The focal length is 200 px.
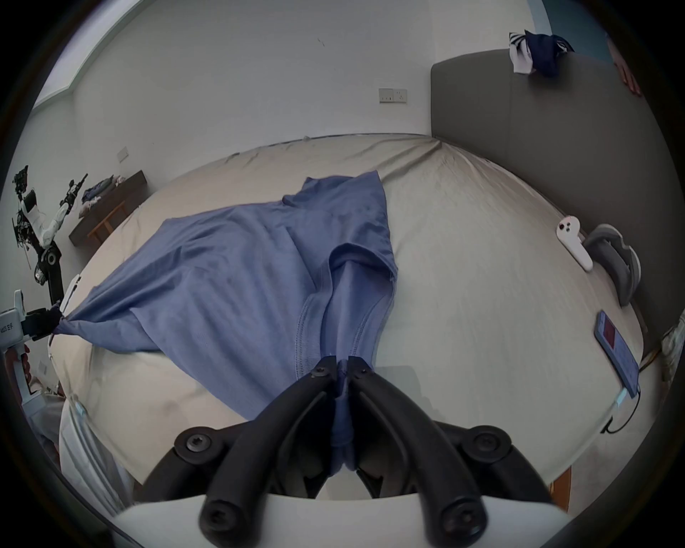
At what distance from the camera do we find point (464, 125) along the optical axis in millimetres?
645

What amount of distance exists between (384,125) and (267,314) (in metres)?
1.364

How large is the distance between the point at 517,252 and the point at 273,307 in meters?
0.340

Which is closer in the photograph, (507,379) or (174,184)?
(507,379)

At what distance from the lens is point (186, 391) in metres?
0.150

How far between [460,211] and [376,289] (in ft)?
0.822

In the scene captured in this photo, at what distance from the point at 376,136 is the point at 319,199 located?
29.75 inches

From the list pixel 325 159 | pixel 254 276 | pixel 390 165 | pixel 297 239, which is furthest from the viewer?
pixel 325 159

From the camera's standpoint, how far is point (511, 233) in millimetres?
261

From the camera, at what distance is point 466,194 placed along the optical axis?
0.358 metres

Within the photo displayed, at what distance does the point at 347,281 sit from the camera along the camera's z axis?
0.595ft

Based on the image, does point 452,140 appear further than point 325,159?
Yes

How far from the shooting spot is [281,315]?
0.572 ft

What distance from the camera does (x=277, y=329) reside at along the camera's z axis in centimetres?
16.6

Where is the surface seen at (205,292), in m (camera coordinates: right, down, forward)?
(-0.156, 0.021, 0.197)

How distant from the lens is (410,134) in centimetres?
93.7

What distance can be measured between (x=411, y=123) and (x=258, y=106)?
3.233ft

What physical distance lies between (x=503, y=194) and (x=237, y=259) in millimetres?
560

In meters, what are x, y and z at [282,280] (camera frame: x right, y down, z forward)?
(-0.061, 0.006, 0.199)

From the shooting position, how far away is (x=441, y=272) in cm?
22.3

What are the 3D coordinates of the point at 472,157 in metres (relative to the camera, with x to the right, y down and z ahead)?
(0.492, -0.445, 0.581)

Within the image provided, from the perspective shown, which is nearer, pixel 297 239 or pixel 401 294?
pixel 401 294

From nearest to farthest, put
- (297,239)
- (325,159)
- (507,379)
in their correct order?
(507,379)
(297,239)
(325,159)
